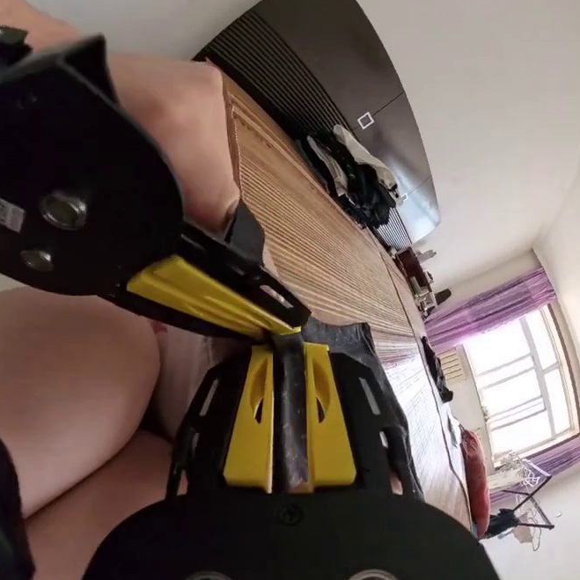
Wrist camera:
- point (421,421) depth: 645 mm
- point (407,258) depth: 2459 mm
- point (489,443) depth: 2850 mm
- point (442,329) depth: 3773 mm
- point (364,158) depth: 897 mm
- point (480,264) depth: 3244 mm
